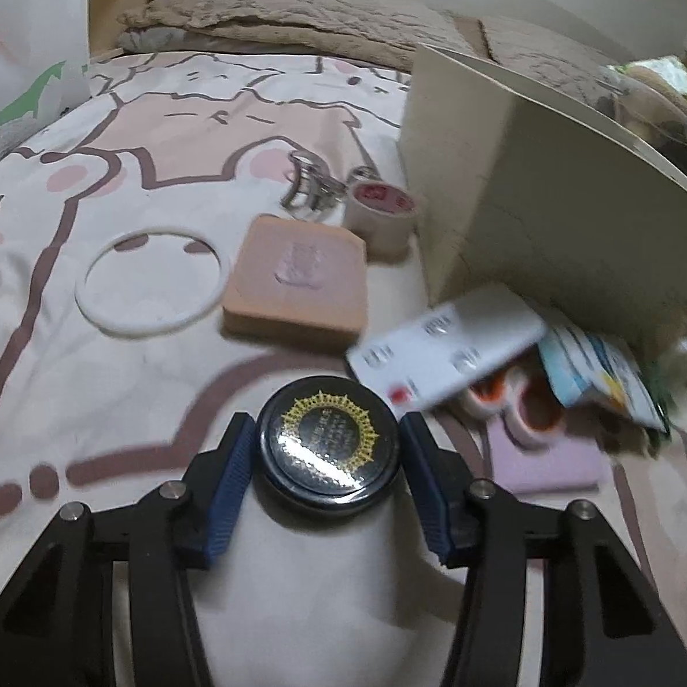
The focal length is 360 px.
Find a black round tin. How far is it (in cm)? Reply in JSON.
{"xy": [329, 437], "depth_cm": 10.7}
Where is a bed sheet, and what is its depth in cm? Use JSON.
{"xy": [103, 416], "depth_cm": 11.2}
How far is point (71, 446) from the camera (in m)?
0.101
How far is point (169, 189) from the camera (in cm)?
21.8
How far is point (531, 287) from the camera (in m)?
0.156
